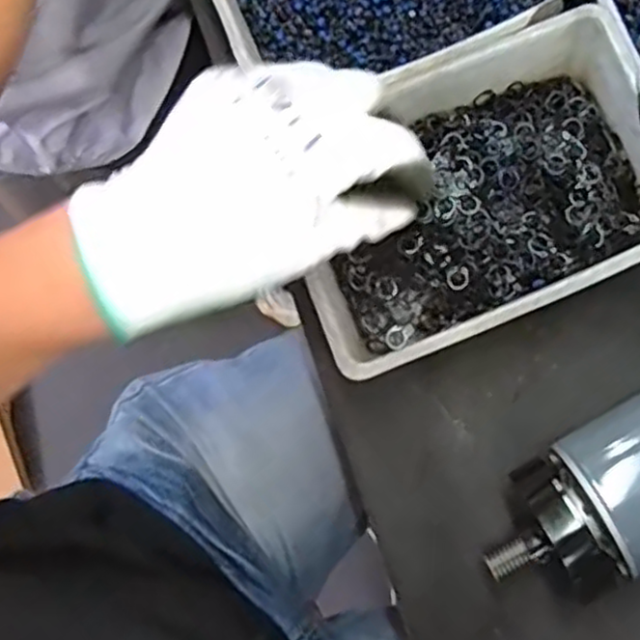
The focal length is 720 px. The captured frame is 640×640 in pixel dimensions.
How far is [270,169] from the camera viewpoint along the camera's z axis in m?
0.282

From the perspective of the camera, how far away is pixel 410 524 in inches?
15.49

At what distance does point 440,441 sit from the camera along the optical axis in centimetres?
39.7

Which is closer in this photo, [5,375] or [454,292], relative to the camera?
[5,375]

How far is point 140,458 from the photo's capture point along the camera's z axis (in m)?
0.571

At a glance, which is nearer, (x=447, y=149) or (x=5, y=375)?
(x=5, y=375)

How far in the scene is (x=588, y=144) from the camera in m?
0.396

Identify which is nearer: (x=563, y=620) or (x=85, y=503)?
(x=563, y=620)

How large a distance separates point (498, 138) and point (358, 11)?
0.126 m

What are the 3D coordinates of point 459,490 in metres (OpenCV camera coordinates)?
(0.078, 0.094, 0.391)

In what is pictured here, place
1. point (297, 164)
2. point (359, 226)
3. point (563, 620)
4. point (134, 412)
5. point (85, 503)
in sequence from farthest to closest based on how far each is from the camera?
point (134, 412) > point (85, 503) > point (563, 620) > point (359, 226) > point (297, 164)

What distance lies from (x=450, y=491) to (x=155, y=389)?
309mm

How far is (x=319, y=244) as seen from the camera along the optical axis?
1.034 ft

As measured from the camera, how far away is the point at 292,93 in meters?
0.286

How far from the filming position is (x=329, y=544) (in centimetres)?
56.8

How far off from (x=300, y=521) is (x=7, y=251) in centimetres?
31.8

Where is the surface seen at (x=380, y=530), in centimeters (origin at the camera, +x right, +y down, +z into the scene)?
(3.4, 11.6, 39.6)

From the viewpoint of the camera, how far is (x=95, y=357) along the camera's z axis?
0.772m

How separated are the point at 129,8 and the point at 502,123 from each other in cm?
39.4

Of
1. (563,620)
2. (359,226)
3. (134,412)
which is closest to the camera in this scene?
(359,226)

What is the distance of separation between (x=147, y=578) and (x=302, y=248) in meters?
0.222

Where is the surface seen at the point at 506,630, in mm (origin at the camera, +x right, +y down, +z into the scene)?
(98, 163, 368)

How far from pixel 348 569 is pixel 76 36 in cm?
52.3
